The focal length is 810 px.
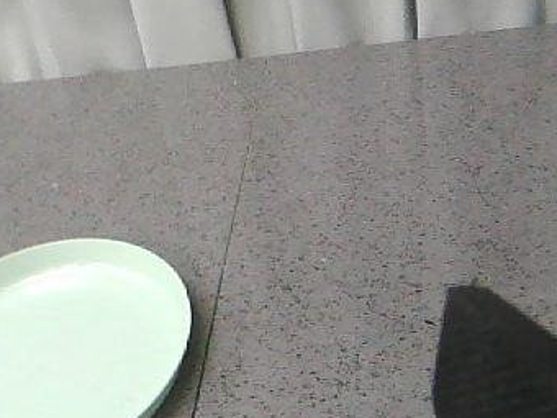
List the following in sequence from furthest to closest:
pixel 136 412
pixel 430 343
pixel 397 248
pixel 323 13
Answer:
pixel 323 13 → pixel 397 248 → pixel 430 343 → pixel 136 412

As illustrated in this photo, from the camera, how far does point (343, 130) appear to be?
0.641m

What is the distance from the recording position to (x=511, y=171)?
568 mm

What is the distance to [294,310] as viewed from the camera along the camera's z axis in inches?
19.11

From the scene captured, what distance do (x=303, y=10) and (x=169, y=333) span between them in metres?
0.385

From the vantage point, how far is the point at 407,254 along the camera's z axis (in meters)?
0.512

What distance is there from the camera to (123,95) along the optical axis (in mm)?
742

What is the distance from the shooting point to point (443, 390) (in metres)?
0.126

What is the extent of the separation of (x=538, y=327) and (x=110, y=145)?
0.590 m

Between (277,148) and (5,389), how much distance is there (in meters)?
0.276

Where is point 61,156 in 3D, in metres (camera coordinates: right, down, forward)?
(-0.183, -0.044, 0.667)

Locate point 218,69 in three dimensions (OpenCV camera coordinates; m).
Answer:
(-0.056, -0.132, 0.759)

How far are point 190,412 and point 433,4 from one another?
0.462 meters

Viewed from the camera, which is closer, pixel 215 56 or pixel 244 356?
pixel 244 356

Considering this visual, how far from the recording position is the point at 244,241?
1.783ft

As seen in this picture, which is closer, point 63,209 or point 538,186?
point 538,186

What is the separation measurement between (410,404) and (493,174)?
0.205 m

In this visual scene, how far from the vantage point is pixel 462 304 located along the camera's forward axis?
0.118m

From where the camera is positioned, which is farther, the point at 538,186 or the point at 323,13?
the point at 323,13

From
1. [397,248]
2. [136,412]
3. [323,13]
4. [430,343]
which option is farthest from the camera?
[323,13]

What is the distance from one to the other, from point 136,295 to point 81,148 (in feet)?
0.694

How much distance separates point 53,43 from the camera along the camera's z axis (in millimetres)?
780

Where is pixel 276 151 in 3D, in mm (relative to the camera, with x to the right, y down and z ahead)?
(-2, -44, 627)
